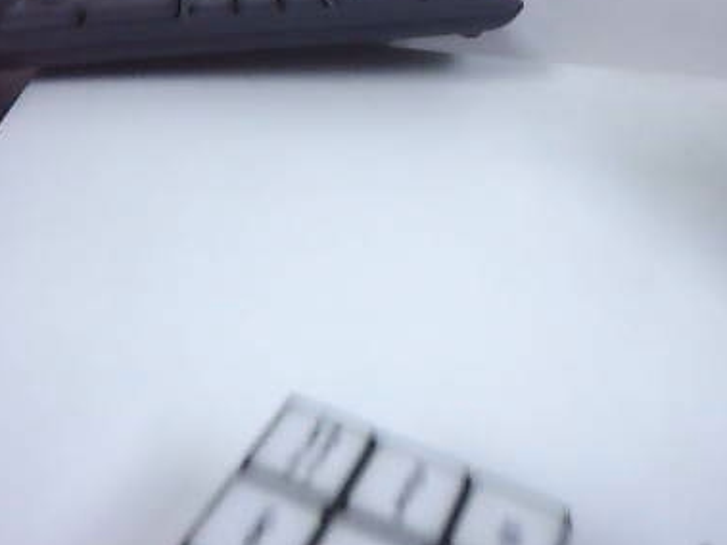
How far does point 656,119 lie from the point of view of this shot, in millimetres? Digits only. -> 402
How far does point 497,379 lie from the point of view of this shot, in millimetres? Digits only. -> 251
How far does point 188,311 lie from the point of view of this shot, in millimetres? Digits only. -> 266
